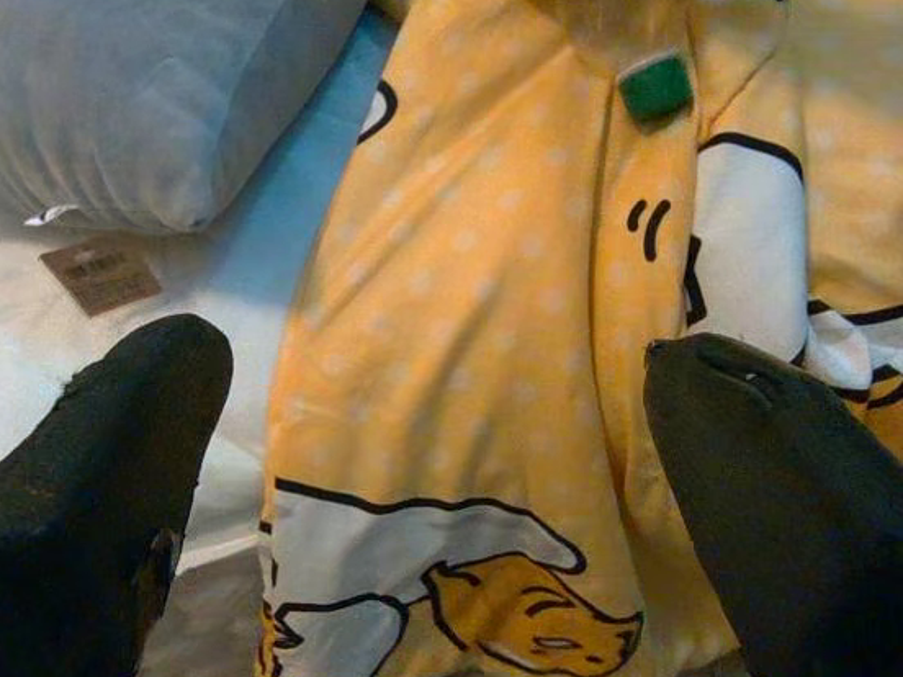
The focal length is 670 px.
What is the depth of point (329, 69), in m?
0.385
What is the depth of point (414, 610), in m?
0.405
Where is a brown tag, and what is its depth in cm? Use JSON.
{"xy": [98, 275], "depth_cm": 34.4}
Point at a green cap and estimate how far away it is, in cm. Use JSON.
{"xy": [656, 84], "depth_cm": 28.6}
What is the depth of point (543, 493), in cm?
31.7
